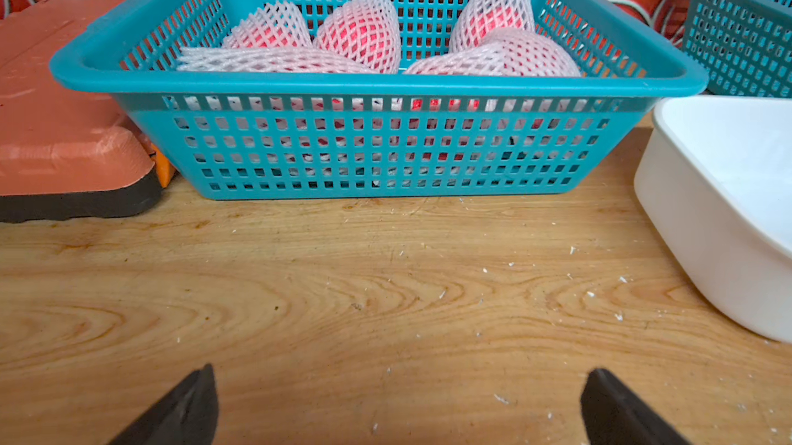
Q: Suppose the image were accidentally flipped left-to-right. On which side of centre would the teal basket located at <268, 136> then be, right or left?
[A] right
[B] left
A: A
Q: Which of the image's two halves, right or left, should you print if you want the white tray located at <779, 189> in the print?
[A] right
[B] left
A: A
